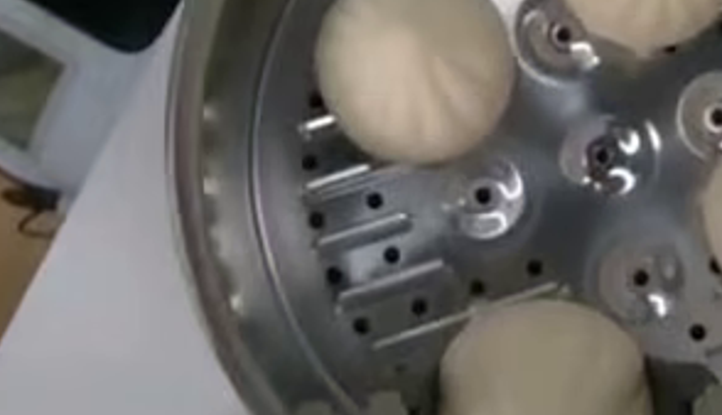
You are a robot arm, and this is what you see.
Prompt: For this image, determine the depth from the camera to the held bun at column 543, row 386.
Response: Roughly 225 millimeters.

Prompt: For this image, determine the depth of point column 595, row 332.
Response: Roughly 228 millimeters.

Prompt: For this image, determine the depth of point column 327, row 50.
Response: Roughly 297 millimeters.

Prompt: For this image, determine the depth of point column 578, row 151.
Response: Roughly 314 millimeters.

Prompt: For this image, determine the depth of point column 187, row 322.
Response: Roughly 505 millimeters.

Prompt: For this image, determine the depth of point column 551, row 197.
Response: Roughly 316 millimeters.

